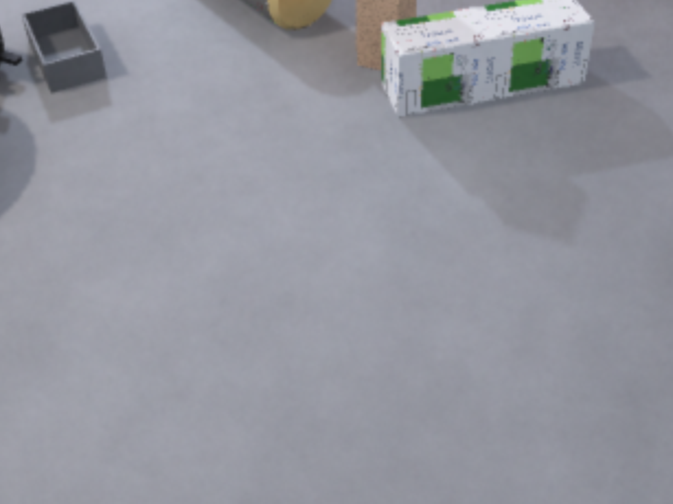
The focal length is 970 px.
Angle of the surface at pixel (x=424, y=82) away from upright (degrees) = 0
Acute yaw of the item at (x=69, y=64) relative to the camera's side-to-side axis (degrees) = 64
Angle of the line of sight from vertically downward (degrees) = 44
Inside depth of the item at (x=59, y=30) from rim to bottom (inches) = 0.8
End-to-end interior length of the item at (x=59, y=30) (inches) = 2.4
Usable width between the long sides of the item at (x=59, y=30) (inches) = 1.3
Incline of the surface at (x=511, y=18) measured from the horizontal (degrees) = 0
